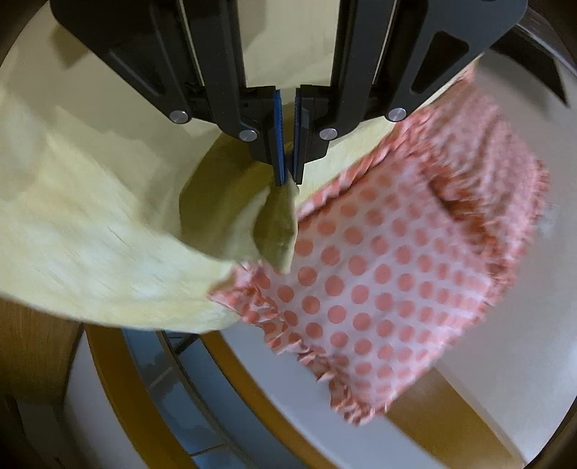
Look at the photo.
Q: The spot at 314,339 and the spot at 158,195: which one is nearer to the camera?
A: spot at 158,195
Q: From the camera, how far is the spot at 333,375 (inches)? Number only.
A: 12.5
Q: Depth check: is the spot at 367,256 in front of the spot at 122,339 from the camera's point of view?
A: yes
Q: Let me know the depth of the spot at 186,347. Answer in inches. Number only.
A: 45.5
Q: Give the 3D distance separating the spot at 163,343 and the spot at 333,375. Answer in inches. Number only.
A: 43.8
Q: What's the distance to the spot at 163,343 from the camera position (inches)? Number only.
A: 39.5
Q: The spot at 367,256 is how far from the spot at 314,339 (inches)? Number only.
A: 5.3
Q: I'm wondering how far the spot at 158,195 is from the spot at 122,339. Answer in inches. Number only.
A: 56.9
